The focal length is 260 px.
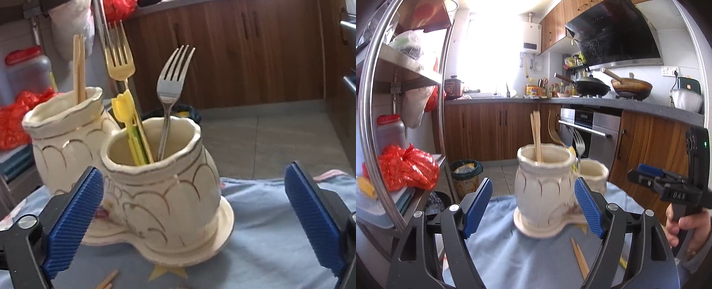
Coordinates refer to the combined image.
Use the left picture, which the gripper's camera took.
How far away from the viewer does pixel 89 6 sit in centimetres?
80.7

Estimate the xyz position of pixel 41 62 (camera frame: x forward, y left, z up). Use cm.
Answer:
(76.2, 47.6, 26.2)

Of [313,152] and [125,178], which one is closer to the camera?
[125,178]

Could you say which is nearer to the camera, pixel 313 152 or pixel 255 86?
pixel 313 152

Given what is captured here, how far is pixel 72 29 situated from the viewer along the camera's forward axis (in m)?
0.853

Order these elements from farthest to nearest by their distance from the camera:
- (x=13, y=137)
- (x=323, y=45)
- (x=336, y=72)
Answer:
1. (x=323, y=45)
2. (x=336, y=72)
3. (x=13, y=137)

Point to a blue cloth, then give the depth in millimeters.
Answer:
(262, 274), 190 millimeters

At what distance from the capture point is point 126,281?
0.213 metres

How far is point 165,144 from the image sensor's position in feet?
0.724

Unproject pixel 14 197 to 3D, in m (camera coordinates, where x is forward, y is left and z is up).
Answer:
(0.478, 0.359, -0.132)

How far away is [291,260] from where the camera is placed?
0.191 m

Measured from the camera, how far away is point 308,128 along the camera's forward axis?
50.54 inches

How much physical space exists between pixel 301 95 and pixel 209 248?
1.414 metres

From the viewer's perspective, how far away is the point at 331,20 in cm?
92.6

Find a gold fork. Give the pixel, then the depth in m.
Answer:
[120, 57], 0.240 m

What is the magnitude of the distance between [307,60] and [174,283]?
55.35 inches

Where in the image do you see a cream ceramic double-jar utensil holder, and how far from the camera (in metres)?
(162, 187), 0.172 metres

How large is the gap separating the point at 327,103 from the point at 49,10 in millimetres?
1471

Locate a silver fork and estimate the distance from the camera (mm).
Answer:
[172, 82], 215 mm

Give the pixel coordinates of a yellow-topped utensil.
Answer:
[123,105]

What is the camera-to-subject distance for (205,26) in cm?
133.3

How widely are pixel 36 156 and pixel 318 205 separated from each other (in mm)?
217
